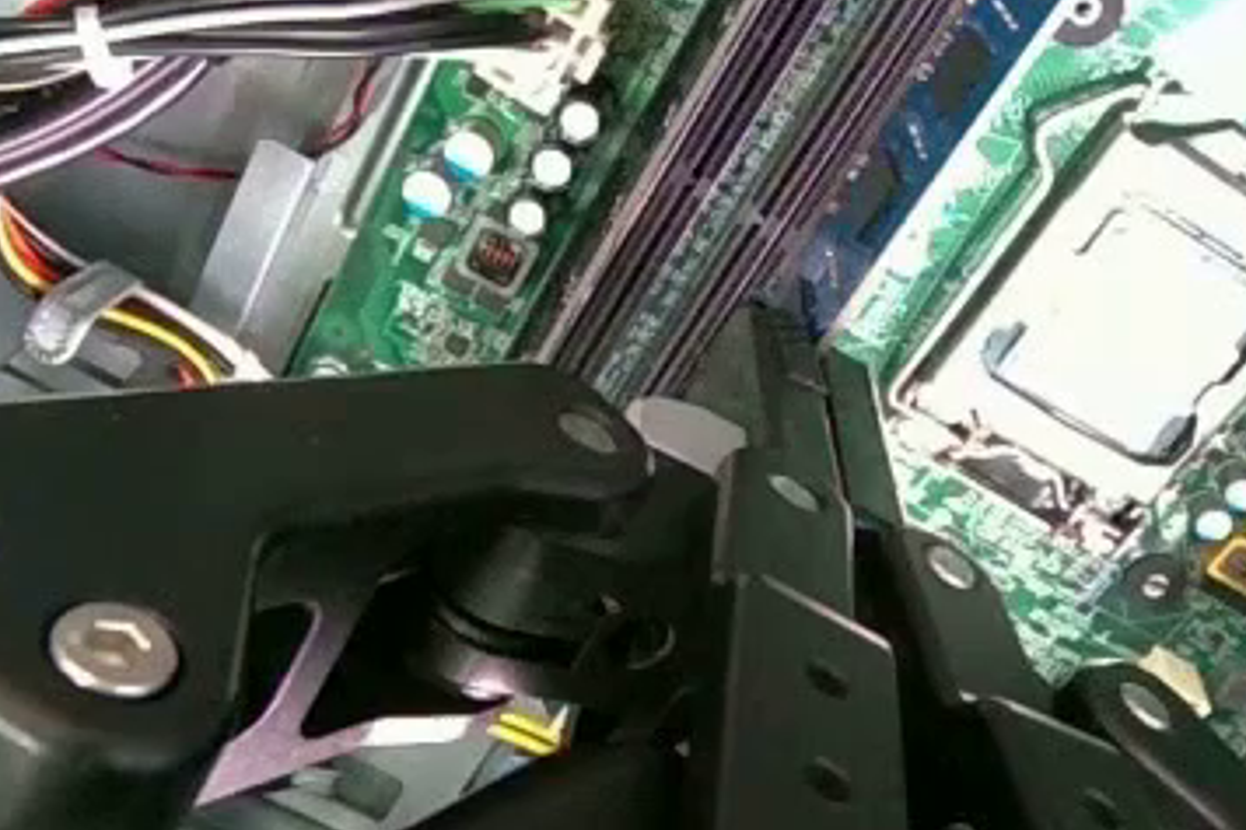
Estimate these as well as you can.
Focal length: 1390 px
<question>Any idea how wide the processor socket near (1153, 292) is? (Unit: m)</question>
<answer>~0.048m</answer>
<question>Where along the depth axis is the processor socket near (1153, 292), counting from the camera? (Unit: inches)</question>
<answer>~8.7in</answer>
